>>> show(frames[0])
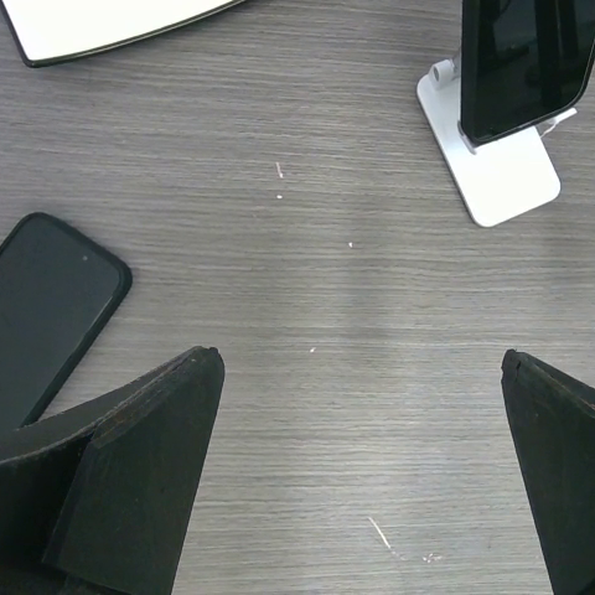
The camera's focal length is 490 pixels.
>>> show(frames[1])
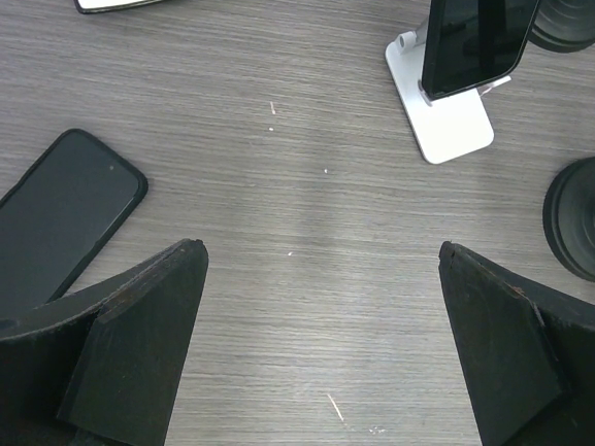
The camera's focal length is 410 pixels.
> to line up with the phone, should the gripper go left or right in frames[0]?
Right.
